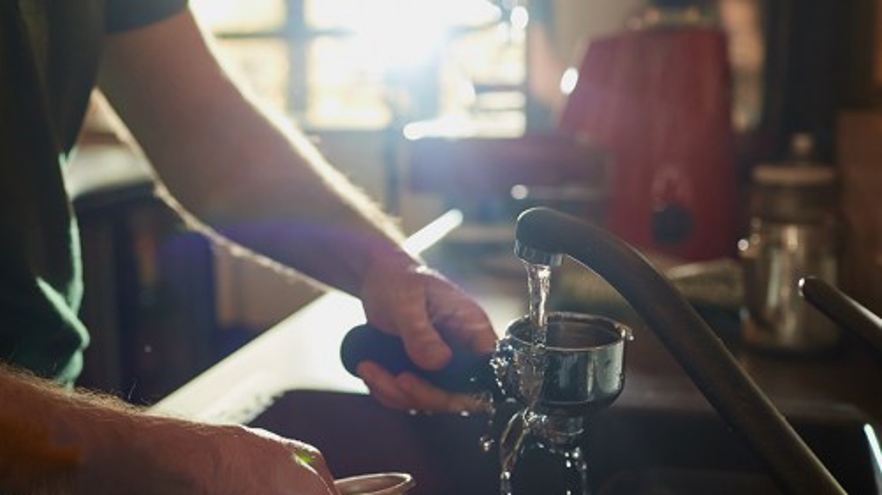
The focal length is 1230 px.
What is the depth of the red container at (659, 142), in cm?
199.8
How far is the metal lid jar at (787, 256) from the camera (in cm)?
133.8
